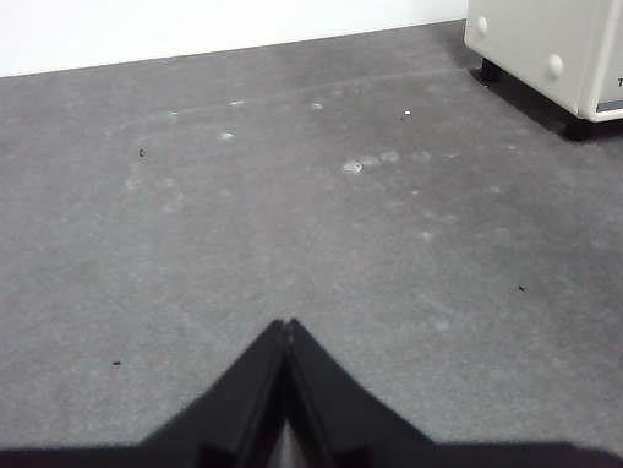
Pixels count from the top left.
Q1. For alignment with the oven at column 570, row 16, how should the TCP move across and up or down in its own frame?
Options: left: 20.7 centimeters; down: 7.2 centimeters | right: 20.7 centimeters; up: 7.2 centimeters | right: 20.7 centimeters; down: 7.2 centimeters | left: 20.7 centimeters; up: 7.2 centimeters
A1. right: 20.7 centimeters; up: 7.2 centimeters

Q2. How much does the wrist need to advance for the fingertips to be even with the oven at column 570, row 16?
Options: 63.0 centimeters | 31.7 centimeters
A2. 31.7 centimeters

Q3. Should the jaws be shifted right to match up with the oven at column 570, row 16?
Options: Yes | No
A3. Yes

